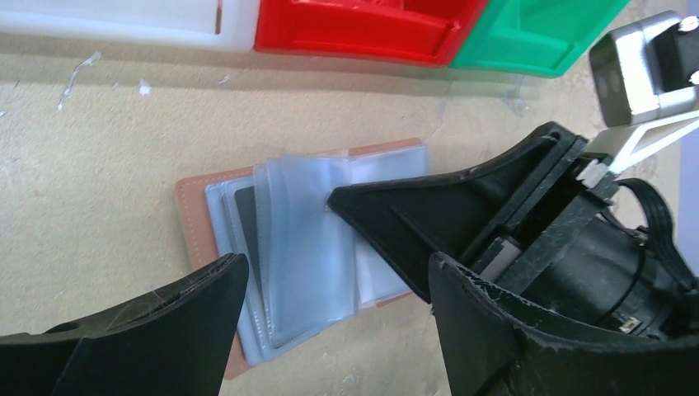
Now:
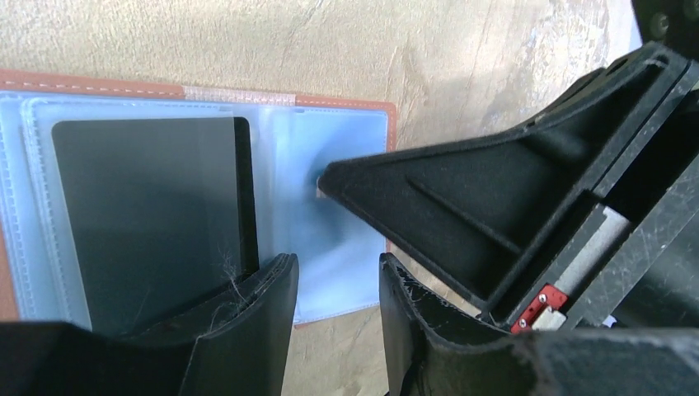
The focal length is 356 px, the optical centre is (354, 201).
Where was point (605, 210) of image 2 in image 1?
moved
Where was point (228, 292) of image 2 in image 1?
on the gripper
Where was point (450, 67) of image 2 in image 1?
hidden
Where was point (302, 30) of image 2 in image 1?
[429, 138]
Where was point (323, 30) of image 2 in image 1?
[440, 138]
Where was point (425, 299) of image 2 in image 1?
on the gripper
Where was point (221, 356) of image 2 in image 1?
on the gripper
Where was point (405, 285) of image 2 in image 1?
on the gripper
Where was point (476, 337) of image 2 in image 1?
on the gripper
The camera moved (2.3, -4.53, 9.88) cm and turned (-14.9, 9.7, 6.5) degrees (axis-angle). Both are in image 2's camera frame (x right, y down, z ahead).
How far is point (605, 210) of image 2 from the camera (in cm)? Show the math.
Same point in image 1: it moved, so can't triangulate
Estimated depth ≈ 10.3 cm
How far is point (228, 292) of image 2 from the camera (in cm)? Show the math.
Same point in image 1: it moves with the camera, so can't triangulate
Estimated depth ≈ 9.6 cm
